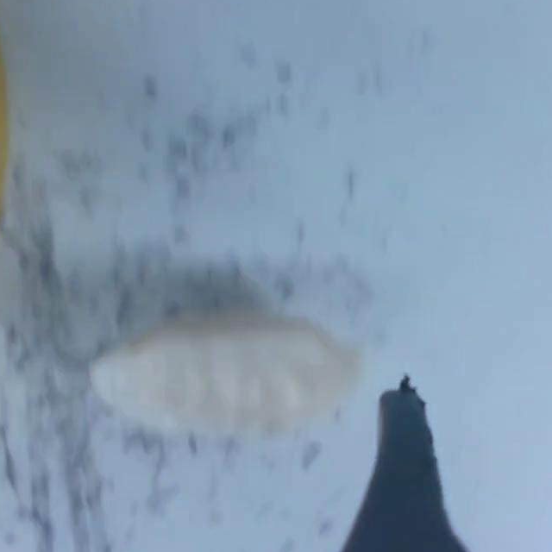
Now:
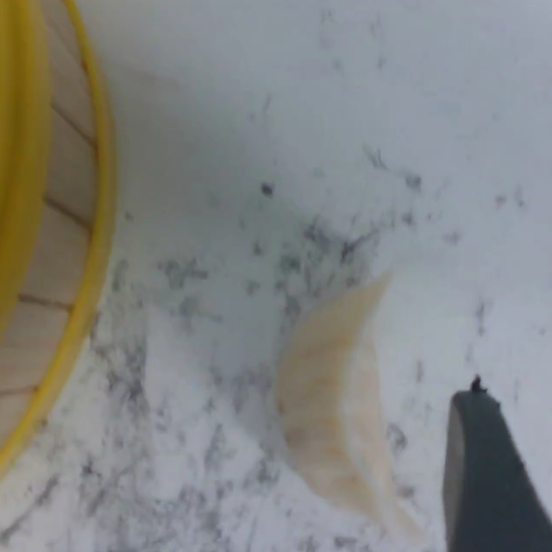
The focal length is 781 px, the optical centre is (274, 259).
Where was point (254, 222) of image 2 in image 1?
[141, 111]
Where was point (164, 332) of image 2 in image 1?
[66, 217]
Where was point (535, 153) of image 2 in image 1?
[395, 31]
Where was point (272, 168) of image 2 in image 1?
[155, 58]
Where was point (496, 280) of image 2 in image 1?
[363, 152]
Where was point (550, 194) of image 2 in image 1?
[409, 70]
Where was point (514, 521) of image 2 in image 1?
on the gripper
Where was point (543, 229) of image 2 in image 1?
[404, 103]
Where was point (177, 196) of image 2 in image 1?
[66, 89]
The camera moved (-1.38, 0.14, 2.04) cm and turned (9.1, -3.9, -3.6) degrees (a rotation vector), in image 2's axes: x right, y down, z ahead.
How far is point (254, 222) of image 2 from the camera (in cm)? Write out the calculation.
Same point in image 1: (141, 111)
Lens distortion: small
Corrected for the turn = (141, 111) rotated by (-9.1, 3.9, 3.6) degrees = (203, 231)
Parallax in x = 203 - 254 = -51 px
Pixels from centre = 203 - 274 = -71 px
Depth = (focal length × move right - pixels from centre × move ahead) / parallax = (781 × (-1.38) - (-71) × 2.04) / (-51) = (-1077.78 - (-144.84)) / (-51) = -932.94 / (-51) = 18.3 cm
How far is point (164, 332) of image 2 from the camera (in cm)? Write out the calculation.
Same point in image 1: (66, 217)
Lens distortion: small
Corrected for the turn = (66, 217) rotated by (-9.1, 3.9, 3.6) degrees = (121, 330)
Parallax in x = 121 - 164 = -43 px
Pixels from centre = 121 - 274 = -153 px
Depth = (focal length × move right - pixels from centre × move ahead) / parallax = (781 × (-1.38) - (-153) × 2.04) / (-43) = (-1077.78 - (-312.12)) / (-43) = -765.66 / (-43) = 17.8 cm
